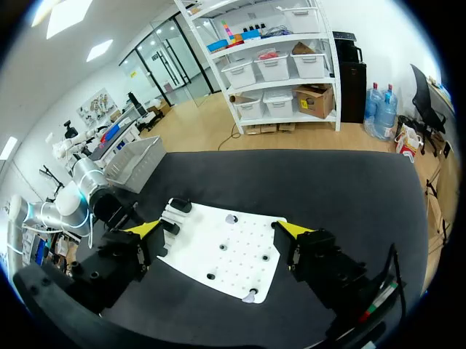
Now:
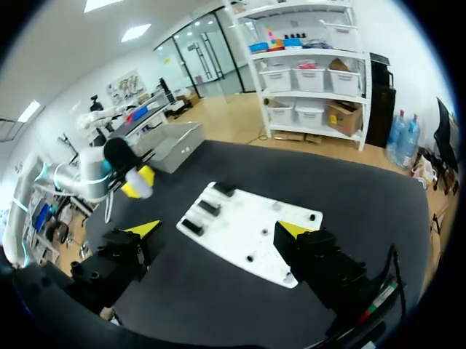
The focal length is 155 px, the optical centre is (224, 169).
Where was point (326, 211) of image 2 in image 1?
[292, 215]
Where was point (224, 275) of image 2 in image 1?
[192, 293]
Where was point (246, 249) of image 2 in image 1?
[207, 266]
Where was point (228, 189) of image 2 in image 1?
[184, 205]
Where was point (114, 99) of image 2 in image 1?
[87, 122]
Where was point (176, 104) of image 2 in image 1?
[148, 116]
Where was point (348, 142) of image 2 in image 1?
[323, 124]
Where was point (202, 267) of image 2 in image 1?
[171, 286]
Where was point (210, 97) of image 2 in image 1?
[180, 104]
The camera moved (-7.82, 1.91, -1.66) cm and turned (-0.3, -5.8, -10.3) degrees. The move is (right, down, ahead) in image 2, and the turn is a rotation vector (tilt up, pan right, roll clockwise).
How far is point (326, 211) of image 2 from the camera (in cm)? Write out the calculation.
In image 1: (292, 215)
Lens distortion: too large to triangulate
Depth by eye ≈ 25.9 cm
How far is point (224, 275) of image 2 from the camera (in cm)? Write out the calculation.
In image 1: (192, 293)
Lens distortion: too large to triangulate
Depth by eye ≈ 23.8 cm
